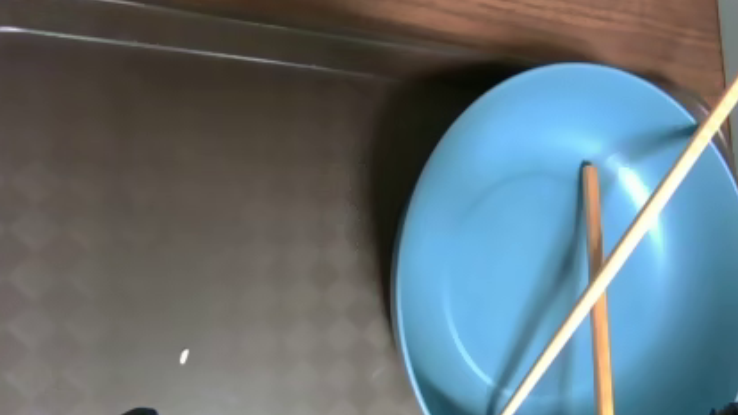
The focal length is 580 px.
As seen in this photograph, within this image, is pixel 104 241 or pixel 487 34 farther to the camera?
pixel 487 34

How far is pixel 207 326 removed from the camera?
241mm

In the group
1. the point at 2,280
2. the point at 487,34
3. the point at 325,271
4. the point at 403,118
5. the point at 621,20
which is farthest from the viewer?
the point at 621,20

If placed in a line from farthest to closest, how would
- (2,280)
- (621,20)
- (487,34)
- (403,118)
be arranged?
(621,20)
(487,34)
(403,118)
(2,280)

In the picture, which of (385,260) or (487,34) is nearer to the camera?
(385,260)

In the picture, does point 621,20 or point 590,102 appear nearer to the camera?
point 590,102

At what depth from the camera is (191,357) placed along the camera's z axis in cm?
23.8

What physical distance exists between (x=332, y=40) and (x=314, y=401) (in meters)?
0.160

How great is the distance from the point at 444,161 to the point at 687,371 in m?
0.174

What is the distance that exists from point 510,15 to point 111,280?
0.229 m

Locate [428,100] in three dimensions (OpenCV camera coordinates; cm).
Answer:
(3.0, -5.2, 28.4)

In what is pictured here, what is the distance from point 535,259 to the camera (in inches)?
11.42

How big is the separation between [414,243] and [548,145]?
0.322 ft

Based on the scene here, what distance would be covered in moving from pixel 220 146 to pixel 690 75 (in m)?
0.285

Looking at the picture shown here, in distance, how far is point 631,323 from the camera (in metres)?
0.301

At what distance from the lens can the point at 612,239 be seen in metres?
0.308

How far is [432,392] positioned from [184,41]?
180 mm

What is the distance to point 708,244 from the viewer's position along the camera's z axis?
0.290 meters

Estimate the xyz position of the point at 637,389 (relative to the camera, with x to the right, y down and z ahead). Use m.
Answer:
(0.142, 0.096, 0.287)

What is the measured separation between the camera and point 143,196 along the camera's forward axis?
24.0 cm

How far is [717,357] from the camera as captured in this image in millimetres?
275

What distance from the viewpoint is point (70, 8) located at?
236mm

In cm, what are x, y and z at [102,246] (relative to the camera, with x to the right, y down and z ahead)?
(-10.1, 1.5, 23.3)
